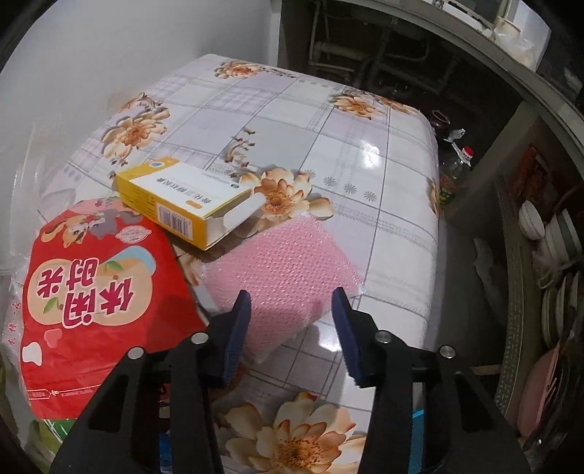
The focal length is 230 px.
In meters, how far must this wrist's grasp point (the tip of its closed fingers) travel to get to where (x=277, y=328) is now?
0.031

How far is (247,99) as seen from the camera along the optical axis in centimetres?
32.1

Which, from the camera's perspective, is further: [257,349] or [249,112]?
[249,112]

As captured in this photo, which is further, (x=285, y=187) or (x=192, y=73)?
(x=192, y=73)

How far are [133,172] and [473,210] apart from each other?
1059 millimetres

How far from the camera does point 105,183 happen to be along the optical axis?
223 millimetres

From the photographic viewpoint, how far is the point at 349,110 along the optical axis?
33.0 cm

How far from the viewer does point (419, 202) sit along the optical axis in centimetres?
24.6

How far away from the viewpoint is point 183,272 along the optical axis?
187 millimetres

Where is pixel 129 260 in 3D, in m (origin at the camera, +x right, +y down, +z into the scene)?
(-0.108, 0.013, 0.124)

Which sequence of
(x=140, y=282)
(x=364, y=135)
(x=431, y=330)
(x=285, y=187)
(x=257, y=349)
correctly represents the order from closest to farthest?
(x=140, y=282)
(x=257, y=349)
(x=285, y=187)
(x=364, y=135)
(x=431, y=330)

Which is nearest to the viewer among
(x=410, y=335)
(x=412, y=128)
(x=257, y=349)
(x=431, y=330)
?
(x=257, y=349)

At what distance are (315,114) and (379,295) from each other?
0.280 m

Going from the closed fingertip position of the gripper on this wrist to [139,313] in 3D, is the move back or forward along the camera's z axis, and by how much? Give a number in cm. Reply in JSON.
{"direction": "back", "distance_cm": 2.7}

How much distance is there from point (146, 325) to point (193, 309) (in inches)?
1.23

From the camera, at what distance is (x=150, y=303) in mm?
109

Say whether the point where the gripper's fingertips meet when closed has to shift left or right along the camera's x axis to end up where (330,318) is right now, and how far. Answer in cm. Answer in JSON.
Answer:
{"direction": "right", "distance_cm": 3.4}

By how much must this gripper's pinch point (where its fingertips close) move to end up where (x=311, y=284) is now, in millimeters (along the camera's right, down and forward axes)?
(15, -5, 31)

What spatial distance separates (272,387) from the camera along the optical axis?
0.492ft

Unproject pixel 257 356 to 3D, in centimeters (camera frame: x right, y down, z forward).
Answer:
(-2.2, 8.0, 14.1)

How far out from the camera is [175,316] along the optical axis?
11.1cm

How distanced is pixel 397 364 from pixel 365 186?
8.75 inches

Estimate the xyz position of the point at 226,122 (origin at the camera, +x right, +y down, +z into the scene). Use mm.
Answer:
(-92, -173, 286)

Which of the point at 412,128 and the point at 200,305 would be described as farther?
the point at 412,128

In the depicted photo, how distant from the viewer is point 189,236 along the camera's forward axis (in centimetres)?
15.5

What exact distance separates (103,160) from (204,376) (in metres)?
0.354

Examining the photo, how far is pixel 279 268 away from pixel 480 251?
1.066 meters
